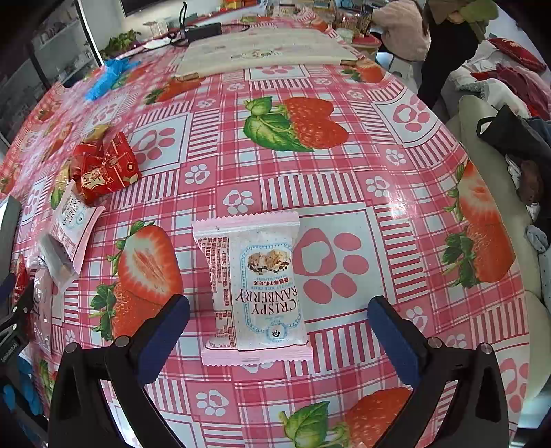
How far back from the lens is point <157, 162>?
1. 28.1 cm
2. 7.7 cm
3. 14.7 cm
3
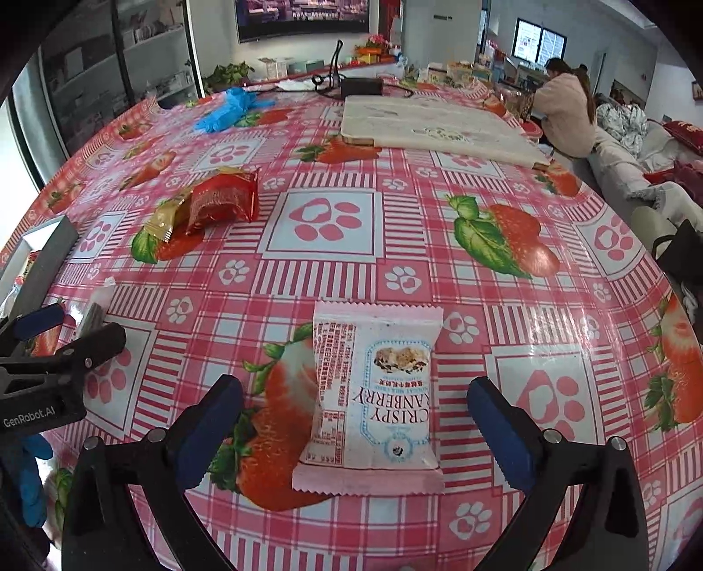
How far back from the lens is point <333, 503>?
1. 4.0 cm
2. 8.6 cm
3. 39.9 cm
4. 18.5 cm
2
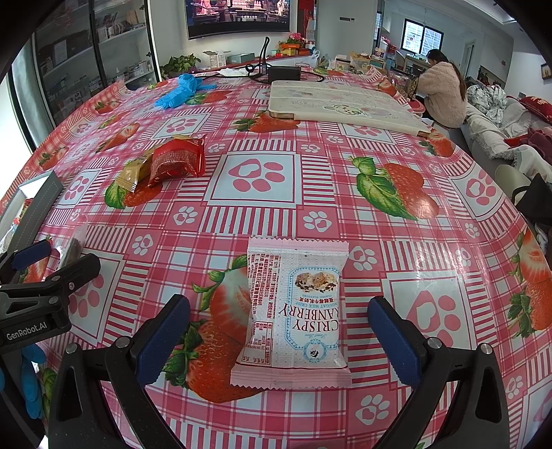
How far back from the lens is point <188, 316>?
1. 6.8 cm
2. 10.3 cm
2
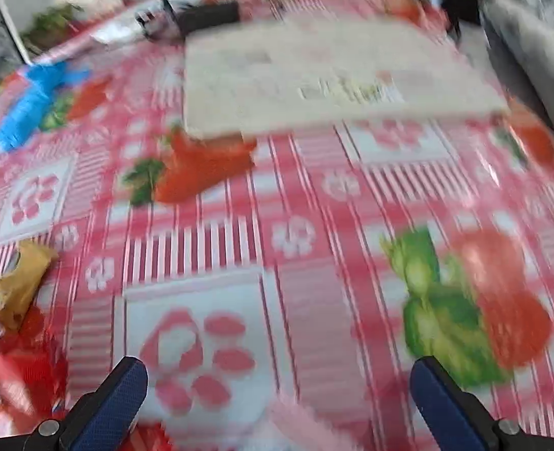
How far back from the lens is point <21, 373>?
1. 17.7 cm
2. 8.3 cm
2
